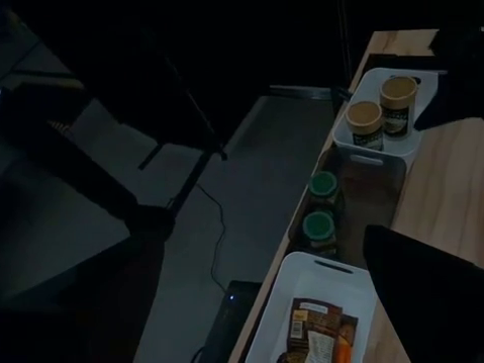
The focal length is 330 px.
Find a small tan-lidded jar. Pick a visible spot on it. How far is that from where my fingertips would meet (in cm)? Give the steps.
Where the fingertips would meet: pixel (269, 241), depth ≈ 11.0 cm
Small tan-lidded jar: pixel (364, 111), depth ≈ 55.2 cm
Forward = object depth - fingertip depth = 55.2 - 11.0 = 44.2 cm
Right of the fingertips ≈ 20.1 cm
Down from the fingertips ≈ -14.2 cm
Distance = √(forward² + right² + down²) = √(44.2² + 20.1² + (-14.2)²) = 50.6 cm
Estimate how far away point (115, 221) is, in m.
2.034
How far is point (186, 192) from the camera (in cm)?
197.8
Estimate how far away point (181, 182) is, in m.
2.043
